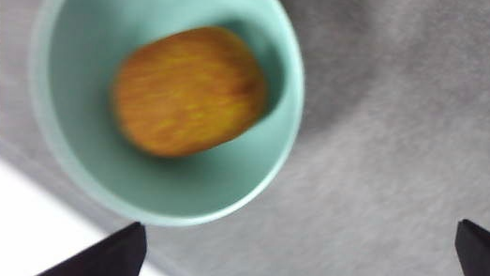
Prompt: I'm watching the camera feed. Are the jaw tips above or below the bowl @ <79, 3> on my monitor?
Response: below

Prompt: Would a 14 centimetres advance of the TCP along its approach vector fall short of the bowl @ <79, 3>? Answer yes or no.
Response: no

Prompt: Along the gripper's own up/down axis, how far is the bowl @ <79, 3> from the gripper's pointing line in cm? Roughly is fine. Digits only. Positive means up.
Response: +6

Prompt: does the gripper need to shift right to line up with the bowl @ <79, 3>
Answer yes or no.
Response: no

